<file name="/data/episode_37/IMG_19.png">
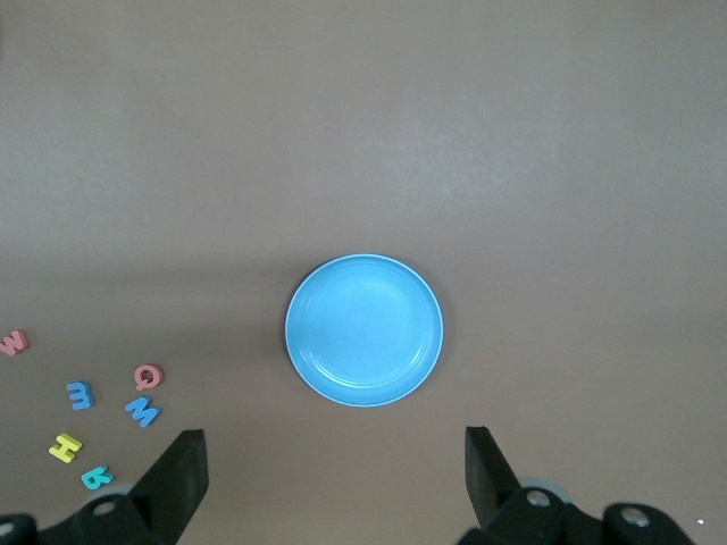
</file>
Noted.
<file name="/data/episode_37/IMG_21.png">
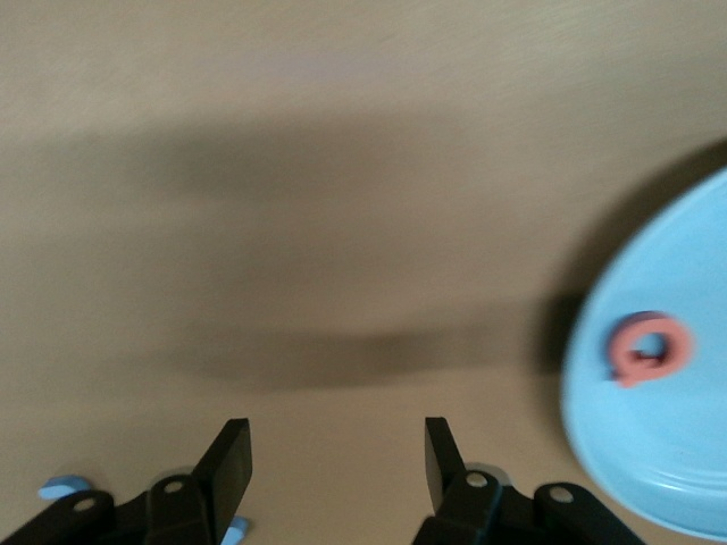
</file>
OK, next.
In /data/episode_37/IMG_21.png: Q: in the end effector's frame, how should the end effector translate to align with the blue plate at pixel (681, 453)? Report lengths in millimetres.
170 mm right, 37 mm down
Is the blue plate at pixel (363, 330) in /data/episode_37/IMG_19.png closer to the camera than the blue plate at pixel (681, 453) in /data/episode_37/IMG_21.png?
no
